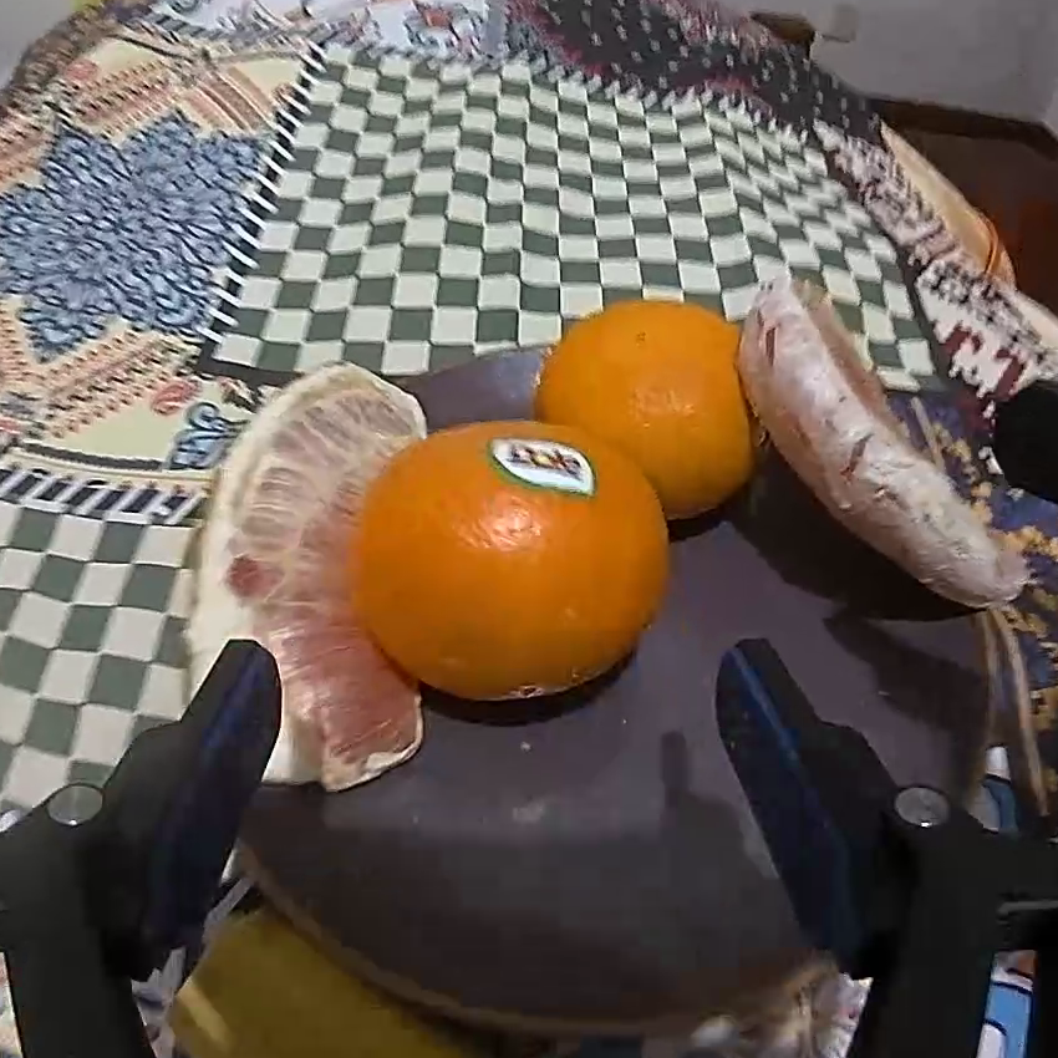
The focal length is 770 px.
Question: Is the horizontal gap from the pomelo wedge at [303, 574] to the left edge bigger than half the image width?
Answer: no

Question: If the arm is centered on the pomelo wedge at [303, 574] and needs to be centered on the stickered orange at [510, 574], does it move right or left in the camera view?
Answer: right

